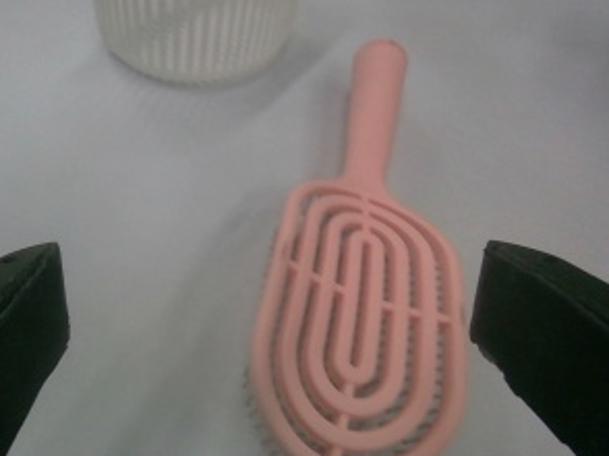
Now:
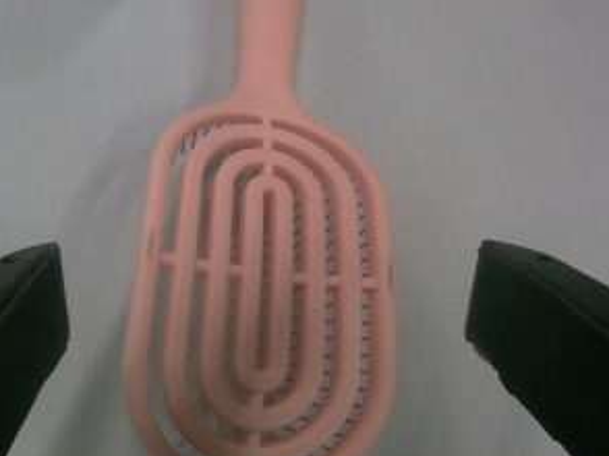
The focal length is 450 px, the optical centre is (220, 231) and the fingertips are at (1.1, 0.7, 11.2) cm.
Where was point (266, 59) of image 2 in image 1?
[366, 159]
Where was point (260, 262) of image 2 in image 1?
[358, 285]
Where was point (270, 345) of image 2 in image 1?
[362, 348]
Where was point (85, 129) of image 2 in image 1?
[222, 192]
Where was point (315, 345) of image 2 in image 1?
[398, 356]
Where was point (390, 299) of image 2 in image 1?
[461, 332]
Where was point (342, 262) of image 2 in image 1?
[423, 300]
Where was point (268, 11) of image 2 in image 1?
[370, 129]
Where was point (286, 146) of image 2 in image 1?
[380, 216]
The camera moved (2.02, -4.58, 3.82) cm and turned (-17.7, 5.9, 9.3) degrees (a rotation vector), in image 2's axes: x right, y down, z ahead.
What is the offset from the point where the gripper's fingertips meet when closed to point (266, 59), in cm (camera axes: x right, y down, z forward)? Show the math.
Match in image 1: (366, 159)
Lens distortion: small
Without the rotation = (366, 159) rotated by (17.7, -5.9, -9.3) degrees = (303, -13)
Shift in y = -13 - 59 = -72 px
Pixels from centre = -13 - 231 = -244 px
Depth = (focal length · move down - pixels from centre · move ahead) / shift = (450 · (-4.58) - (-244) · 3.82) / (-72) = (-2061 - (-932.08)) / (-72) = -1128.92 / (-72) = 15.7 cm
Right of the camera = (x - centre x) · depth / focal length = (266 - 220) · 15.7 / 450 = 1.6 cm
Down from the camera = (y - centre y) · depth / focal length = (59 - 231) · 15.7 / 450 = -6.0 cm
Offset = (right, down, depth) - fingertips = (1.6, -6.0, 15.7) - (1.1, 0.7, 11.2) = (0.5, -6.7, 4.5) cm
Is that point where the fingertips would close? no
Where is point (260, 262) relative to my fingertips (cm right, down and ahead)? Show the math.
Match in image 1: (358, 285)
Lens distortion: small
Without the rotation = (358, 285) rotated by (17.7, -5.9, -9.3) degrees = (306, 126)
Shift in y = 126 - 262 = -136 px
Pixels from centre = 126 - 231 = -105 px
Depth = (focal length · move down - pixels from centre · move ahead) / shift = (450 · (-4.58) - (-105) · 3.82) / (-136) = (-2061 - (-401.1)) / (-136) = -1659.9 / (-136) = 12.2 cm
Right of the camera = (x - centre x) · depth / focal length = (260 - 220) · 12.2 / 450 = 1.1 cm
Down from the camera = (y - centre y) · depth / focal length = (262 - 231) · 12.2 / 450 = 0.8 cm
Offset = (right, down, depth) - fingertips = (1.1, 0.8, 12.2) - (1.1, 0.7, 11.2) = (0.0, 0.1, 1.0) cm
Is that point where the fingertips would close? maybe
